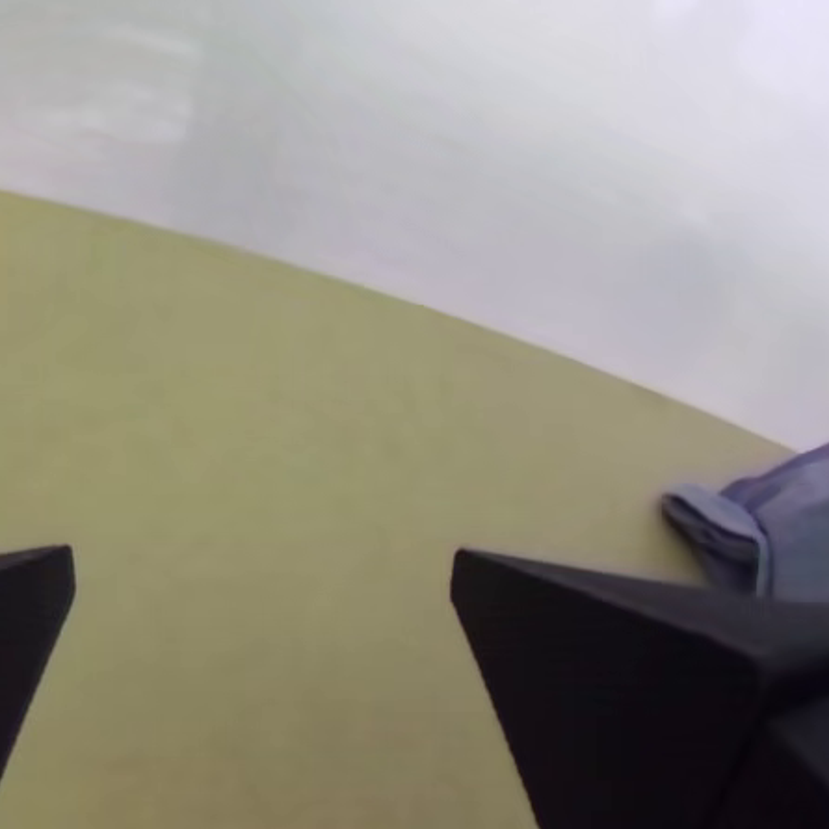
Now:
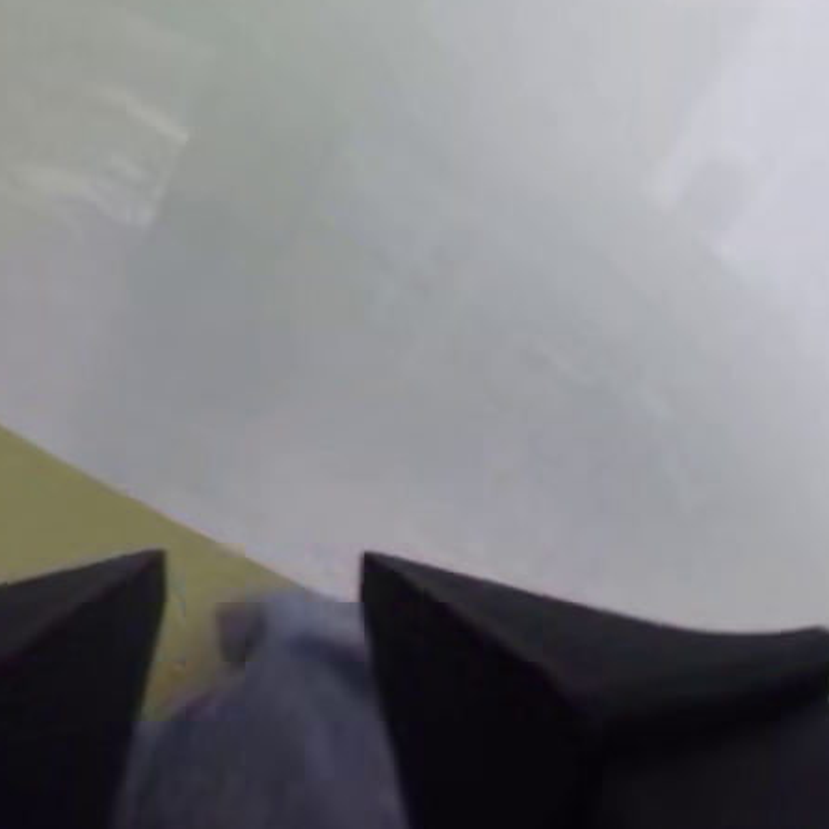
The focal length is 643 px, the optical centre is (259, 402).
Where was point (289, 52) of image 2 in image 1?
[252, 6]
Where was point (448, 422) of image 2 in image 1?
[397, 191]
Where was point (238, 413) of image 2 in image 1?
[273, 213]
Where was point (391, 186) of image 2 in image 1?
[325, 64]
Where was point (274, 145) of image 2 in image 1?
[256, 56]
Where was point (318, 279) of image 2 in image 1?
[299, 123]
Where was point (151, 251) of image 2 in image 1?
[201, 129]
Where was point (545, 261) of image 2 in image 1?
[423, 84]
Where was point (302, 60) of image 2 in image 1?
[260, 9]
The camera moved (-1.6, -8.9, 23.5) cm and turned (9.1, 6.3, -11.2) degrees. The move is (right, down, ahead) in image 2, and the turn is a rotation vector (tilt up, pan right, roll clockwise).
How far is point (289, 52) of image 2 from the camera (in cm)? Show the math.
Same point in image 1: (252, 6)
Lens distortion: too large to triangulate
Depth by eye ≈ 25.1 cm
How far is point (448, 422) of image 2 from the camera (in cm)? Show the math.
Same point in image 1: (397, 191)
Lens distortion: too large to triangulate
Depth by eye ≈ 33.6 cm
